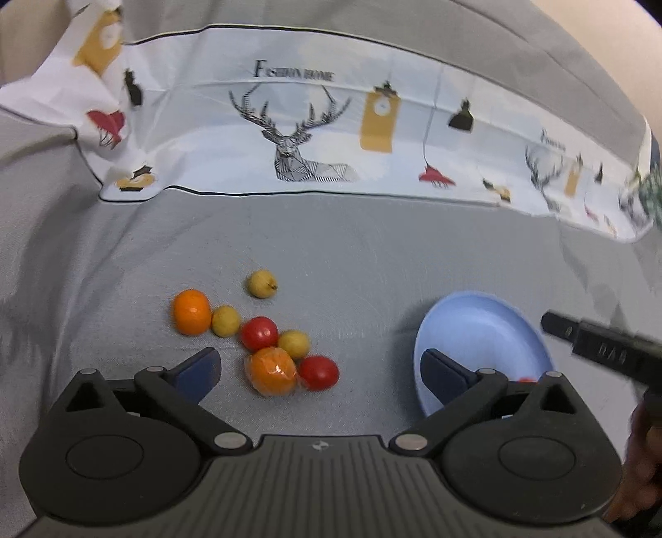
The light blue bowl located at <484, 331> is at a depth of 31.8 centimeters.
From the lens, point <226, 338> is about 25.8 centimeters away.
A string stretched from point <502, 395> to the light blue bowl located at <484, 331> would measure 28.0 centimeters.
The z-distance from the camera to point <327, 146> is 47.3 centimeters.
